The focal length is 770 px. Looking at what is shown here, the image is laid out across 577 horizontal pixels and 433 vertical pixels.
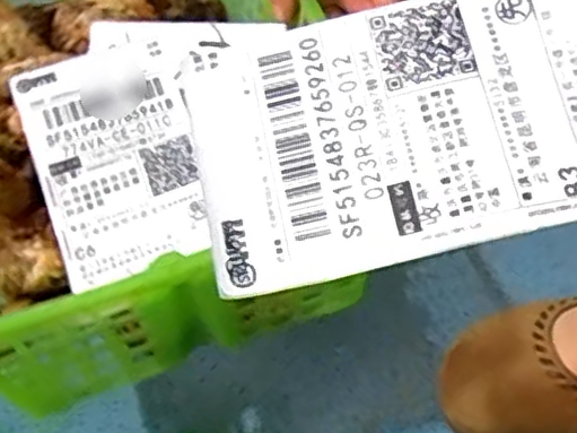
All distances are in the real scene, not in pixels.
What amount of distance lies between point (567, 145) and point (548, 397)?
0.29 meters

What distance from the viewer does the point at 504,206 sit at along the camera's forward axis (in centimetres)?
20.0

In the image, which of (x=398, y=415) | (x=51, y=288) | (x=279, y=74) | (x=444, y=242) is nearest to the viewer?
(x=444, y=242)

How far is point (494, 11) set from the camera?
222 millimetres

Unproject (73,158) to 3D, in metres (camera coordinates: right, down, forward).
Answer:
(-0.104, -0.028, 0.377)

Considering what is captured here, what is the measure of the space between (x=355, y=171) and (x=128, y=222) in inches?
7.05

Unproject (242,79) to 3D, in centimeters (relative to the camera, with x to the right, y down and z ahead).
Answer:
(-1.3, -4.0, 22.5)

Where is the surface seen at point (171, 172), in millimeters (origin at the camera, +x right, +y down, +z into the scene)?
(-57, -21, 373)

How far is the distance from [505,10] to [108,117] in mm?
221

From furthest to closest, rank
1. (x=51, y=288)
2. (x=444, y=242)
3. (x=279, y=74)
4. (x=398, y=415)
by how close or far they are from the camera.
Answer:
(x=398, y=415)
(x=51, y=288)
(x=279, y=74)
(x=444, y=242)

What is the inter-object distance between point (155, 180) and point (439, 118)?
0.19 m

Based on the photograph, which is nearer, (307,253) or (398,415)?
(307,253)

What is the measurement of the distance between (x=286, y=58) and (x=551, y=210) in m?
0.09

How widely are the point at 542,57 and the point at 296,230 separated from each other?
85 millimetres

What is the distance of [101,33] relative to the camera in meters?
0.48

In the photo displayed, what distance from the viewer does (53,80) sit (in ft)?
1.26

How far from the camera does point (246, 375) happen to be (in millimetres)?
516

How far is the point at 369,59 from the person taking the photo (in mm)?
221

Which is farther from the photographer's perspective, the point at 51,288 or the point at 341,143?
the point at 51,288

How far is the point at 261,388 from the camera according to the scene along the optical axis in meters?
0.51

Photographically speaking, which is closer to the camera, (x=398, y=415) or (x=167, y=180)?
(x=167, y=180)

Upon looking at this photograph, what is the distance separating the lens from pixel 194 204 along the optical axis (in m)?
0.36

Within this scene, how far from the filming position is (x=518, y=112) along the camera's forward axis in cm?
21.0
